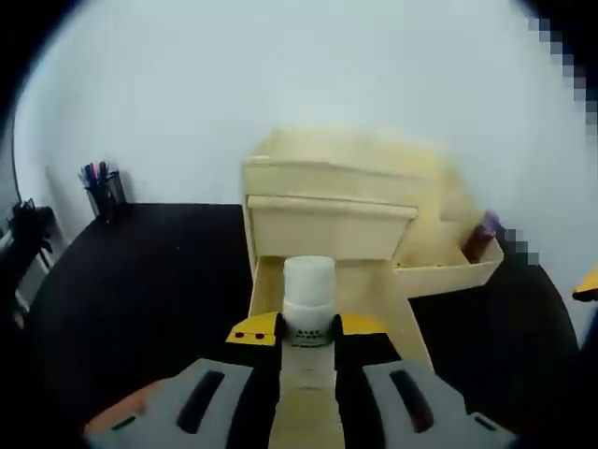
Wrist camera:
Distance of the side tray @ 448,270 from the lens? Roughly 0.177 meters.
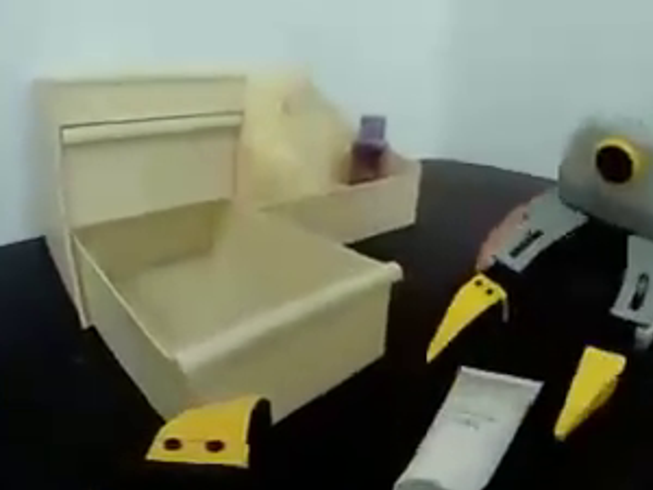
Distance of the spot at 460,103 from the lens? Roughly 0.807 meters.
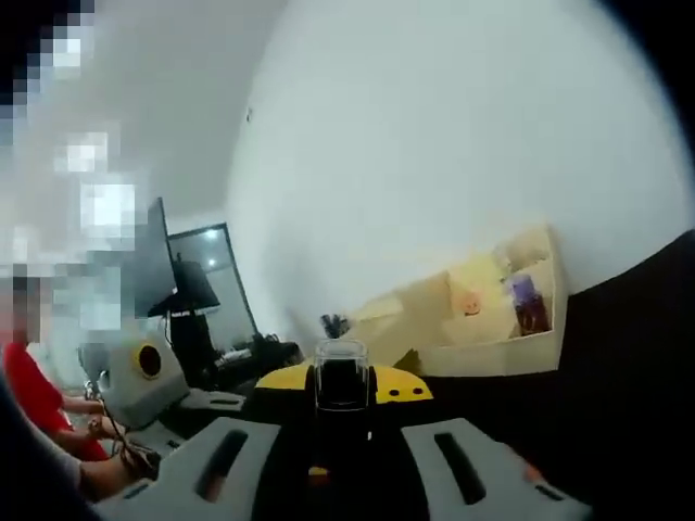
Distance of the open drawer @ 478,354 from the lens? Roughly 0.237 meters.
